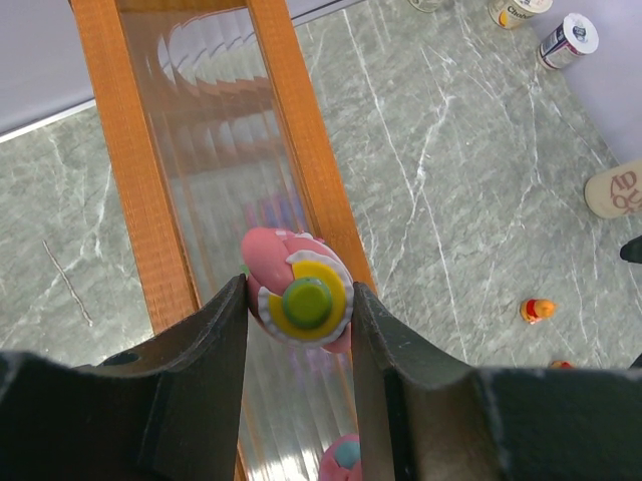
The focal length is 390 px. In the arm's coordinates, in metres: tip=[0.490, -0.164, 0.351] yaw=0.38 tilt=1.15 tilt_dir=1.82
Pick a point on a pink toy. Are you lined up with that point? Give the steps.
Pink toy: at (302, 293)
Spot straight below the gripper: (304, 289)
Offset right in the picture ≈ -0.005 m
Offset up in the picture ≈ -0.004 m
Picture right, in the arm's axes = (cos(yaw), sin(yaw)) = (cos(0.38), sin(0.38)) = (0.929, 0.371)
Picture up, in the arm's axes = (-sin(yaw), cos(yaw)) = (-0.371, 0.929)
Move = offset right × picture right + offset up × picture up = -0.005 × (0.929, 0.371) + (-0.004) × (-0.371, 0.929) = (-0.003, -0.006) m
Goal = tip + move = (0.490, -0.164) + (-0.003, -0.006) = (0.487, -0.170) m
Length of the move = √((-0.003)² + (-0.006)²) = 0.007 m
Lined up (within 0.02 m)? 0.007 < 0.02, so yes
